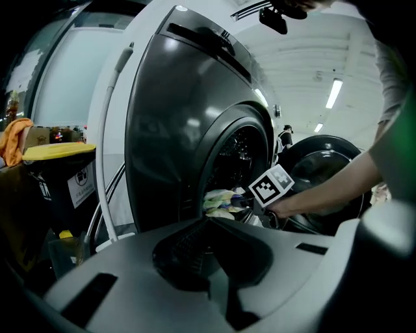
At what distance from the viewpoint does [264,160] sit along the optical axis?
0.41 meters

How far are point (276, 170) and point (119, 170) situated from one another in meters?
0.64

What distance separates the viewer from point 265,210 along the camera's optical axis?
0.21 m

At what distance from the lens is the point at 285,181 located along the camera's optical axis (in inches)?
6.92

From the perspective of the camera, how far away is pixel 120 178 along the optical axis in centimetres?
41.3

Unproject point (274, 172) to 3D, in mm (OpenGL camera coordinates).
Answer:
(148, -9, -192)

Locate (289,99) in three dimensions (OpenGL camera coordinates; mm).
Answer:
(2668, 2209, -2246)

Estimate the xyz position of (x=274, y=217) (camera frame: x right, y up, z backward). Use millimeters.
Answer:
(164, -122, -199)

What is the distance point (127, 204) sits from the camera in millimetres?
546

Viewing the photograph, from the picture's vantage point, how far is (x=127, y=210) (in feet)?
1.80

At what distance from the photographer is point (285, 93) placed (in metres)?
2.06

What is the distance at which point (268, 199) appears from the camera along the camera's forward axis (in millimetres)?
185

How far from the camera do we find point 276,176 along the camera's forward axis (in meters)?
0.19
